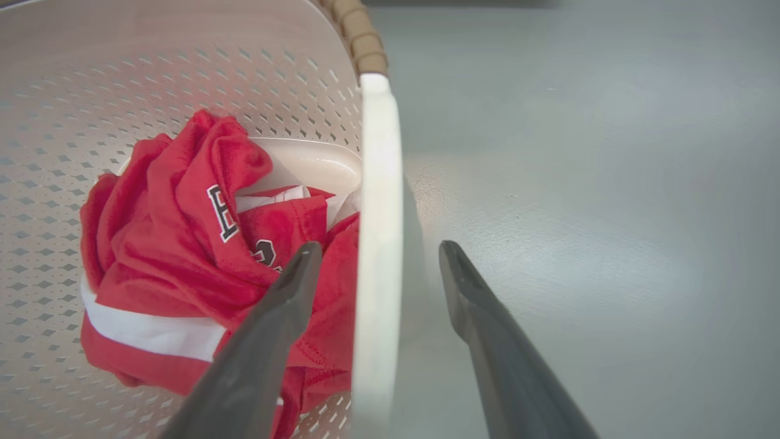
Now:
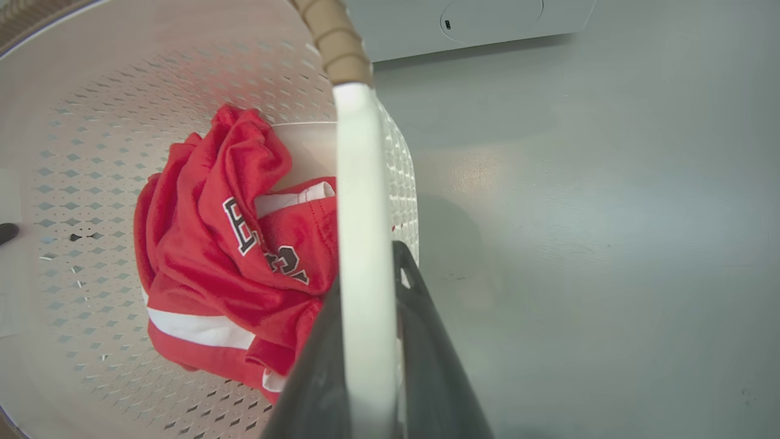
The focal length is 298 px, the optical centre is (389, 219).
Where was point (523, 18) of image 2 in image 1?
out of view
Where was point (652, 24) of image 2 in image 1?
out of view
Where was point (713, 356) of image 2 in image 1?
out of view
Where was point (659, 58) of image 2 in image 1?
[711, 50]
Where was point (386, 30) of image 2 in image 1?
out of view
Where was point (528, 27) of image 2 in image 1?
out of view
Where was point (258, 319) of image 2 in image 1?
moved
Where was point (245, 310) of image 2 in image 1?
moved
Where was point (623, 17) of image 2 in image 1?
out of view
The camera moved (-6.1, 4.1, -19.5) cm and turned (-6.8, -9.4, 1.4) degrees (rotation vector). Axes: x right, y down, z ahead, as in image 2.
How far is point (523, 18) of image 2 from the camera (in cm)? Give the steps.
Match in image 1: out of view, so can't triangulate
Depth by eye ~ 30.8 cm
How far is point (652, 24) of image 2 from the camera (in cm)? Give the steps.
Match in image 1: out of view, so can't triangulate
Depth by eye ~ 34.2 cm
